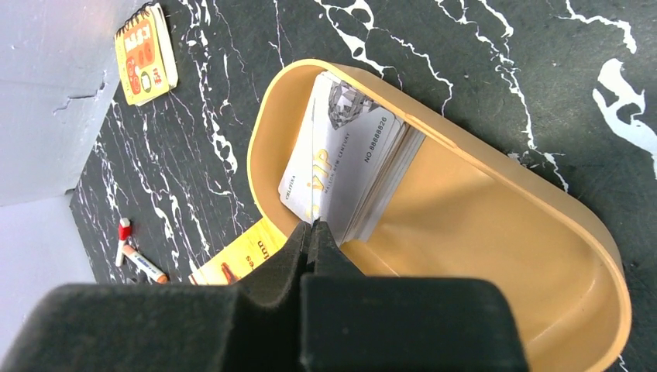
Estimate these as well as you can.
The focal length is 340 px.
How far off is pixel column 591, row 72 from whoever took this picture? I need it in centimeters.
I'd estimate 13.2cm.

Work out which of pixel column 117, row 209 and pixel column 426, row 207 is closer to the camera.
Pixel column 426, row 207, by the look of it.

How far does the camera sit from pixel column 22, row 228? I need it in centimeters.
Depth: 65.8cm.

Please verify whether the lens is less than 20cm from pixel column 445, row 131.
Yes

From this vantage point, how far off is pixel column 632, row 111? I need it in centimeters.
Estimated at 12.6cm.

